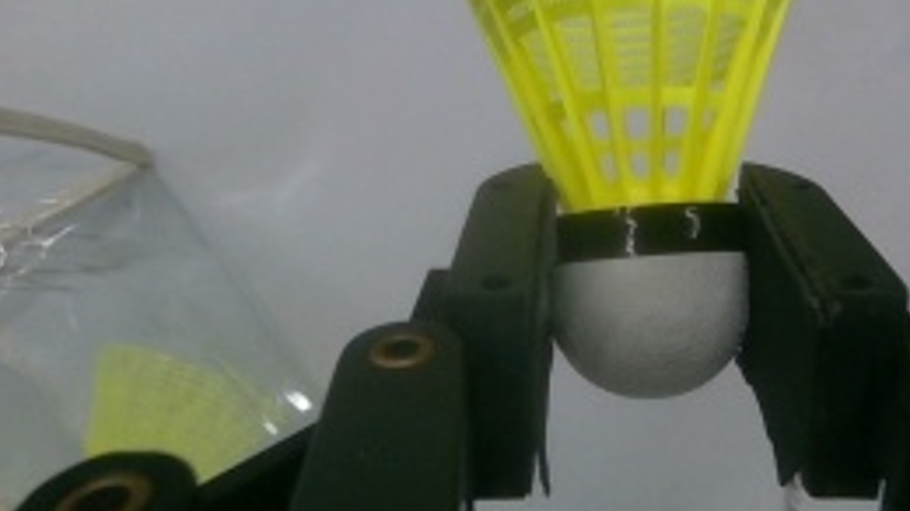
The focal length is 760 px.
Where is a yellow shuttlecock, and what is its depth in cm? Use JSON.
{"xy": [169, 407], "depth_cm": 29.3}
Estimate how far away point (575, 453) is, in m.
0.314
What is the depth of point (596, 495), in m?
0.308
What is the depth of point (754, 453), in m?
0.326
